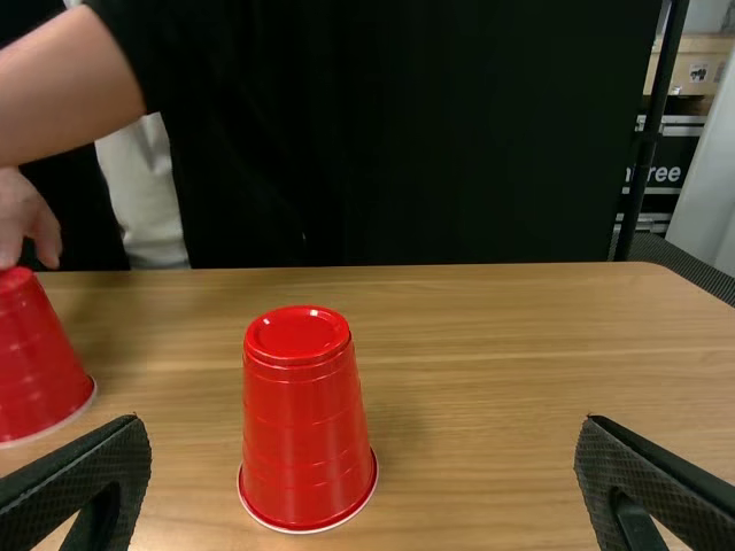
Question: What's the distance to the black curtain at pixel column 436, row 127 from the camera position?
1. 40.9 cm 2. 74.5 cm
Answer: 2.

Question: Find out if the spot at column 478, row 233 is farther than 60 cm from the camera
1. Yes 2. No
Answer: 1.

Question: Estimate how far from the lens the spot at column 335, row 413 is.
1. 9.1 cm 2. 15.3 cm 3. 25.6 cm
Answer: 3.

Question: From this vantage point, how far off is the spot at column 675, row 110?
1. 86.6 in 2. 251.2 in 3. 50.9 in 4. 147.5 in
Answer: 1.

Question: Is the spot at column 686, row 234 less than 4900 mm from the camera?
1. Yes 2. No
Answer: 1.

